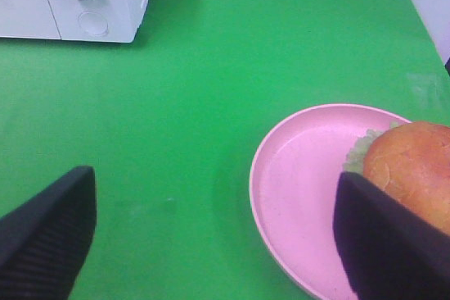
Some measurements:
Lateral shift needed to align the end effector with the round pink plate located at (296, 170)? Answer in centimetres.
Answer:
8.2 centimetres to the right to line up with the round pink plate located at (296, 170).
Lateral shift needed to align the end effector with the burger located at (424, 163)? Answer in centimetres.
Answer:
14.8 centimetres to the right to line up with the burger located at (424, 163).
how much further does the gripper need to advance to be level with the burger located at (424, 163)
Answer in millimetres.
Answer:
151 millimetres in the pointing direction.
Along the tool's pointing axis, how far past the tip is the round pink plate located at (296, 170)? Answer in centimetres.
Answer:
That'd be 24.9 centimetres.
